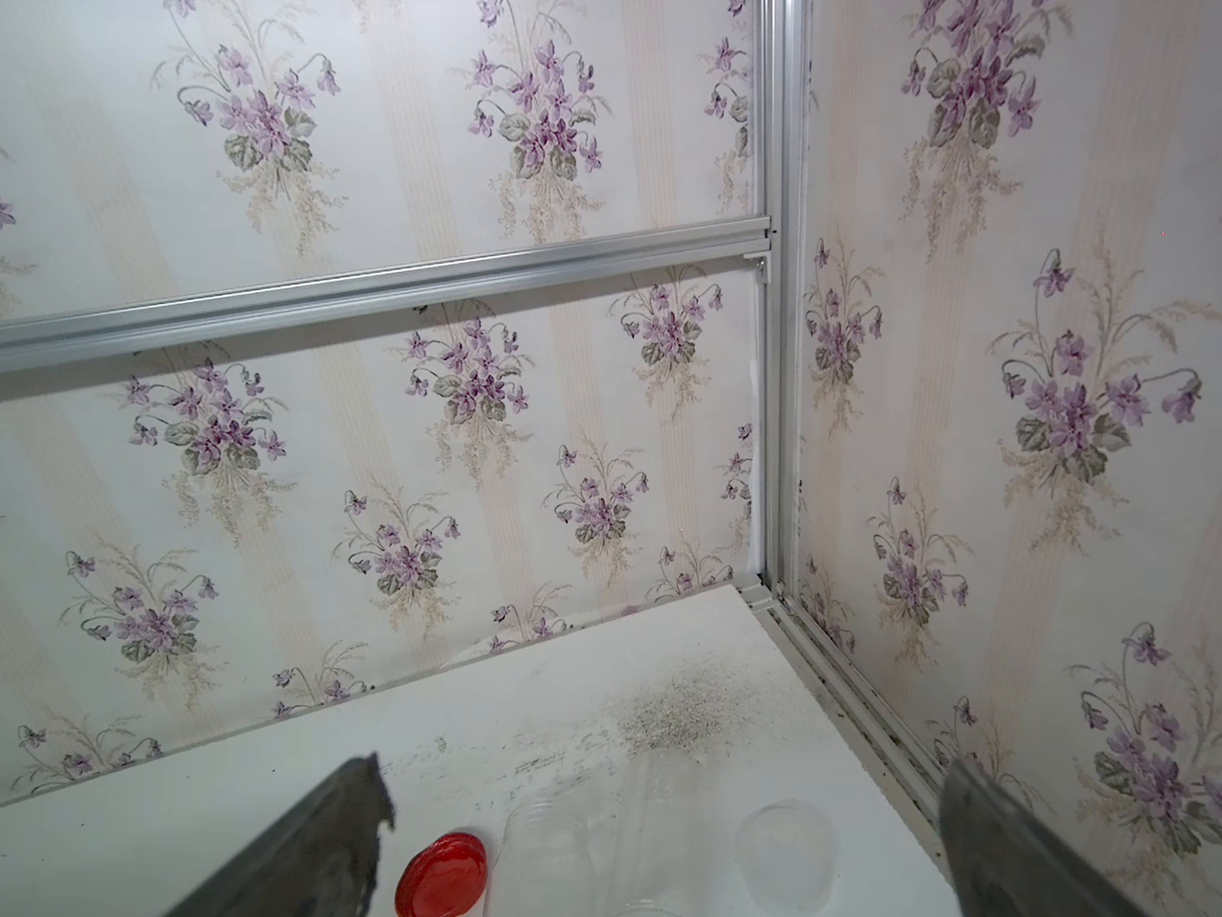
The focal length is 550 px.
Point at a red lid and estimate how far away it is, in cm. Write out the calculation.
Position in the image: (441, 884)
Edges: (420, 852), (465, 912)
Size in pixels = sqrt((465 - 420)**2 + (912 - 852)**2) = 75 px
Real size ~ 5.7 cm
Distance from the camera = focal length * real size / size in pixels = 550 * 5.7 / 75 = 41.8 cm
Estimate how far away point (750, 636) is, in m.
0.61
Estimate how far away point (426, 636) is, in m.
0.63
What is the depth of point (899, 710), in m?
0.56
